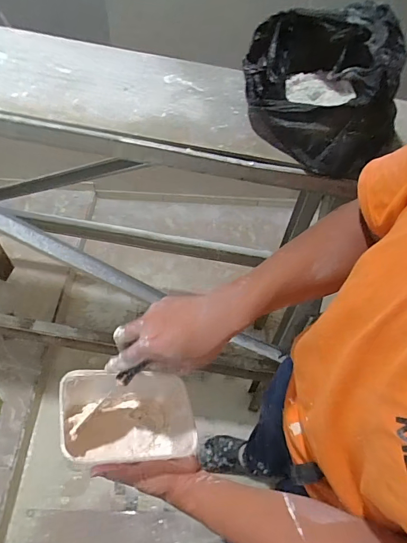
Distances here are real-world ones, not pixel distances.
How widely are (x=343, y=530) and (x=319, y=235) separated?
31.3 cm

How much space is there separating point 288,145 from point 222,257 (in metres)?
0.754

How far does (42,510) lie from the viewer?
1203mm

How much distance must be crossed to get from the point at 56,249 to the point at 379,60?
0.621 m

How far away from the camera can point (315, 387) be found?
0.457m

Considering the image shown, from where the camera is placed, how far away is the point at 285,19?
567mm

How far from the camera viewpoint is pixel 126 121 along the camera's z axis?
57.2 cm

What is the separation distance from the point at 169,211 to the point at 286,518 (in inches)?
62.15

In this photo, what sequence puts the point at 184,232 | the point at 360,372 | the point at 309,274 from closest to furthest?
the point at 360,372
the point at 309,274
the point at 184,232

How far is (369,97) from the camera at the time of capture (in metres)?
0.498

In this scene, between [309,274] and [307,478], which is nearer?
[309,274]

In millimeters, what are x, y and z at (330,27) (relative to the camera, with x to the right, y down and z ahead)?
(181, -349, 548)

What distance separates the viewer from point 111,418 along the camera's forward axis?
54.5cm

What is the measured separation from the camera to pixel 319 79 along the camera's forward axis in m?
0.635

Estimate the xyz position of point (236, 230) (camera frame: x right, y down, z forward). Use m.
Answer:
(0.162, -0.204, 1.909)

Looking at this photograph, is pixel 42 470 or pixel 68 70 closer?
pixel 68 70

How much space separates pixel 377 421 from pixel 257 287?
0.176 meters

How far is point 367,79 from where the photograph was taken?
0.490m

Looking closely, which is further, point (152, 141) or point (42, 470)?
point (42, 470)

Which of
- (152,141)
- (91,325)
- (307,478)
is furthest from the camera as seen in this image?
(91,325)

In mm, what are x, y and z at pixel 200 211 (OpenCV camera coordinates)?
(-18, -301, 1941)

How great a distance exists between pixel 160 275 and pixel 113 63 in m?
1.110

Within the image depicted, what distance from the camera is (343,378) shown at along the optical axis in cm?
39.4
